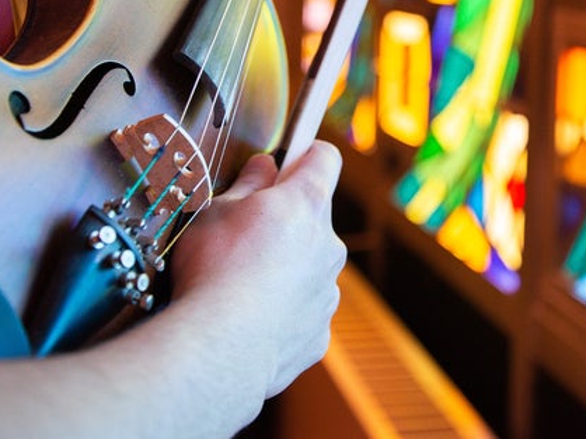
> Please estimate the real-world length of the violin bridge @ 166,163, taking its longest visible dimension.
0.043 m end to end.
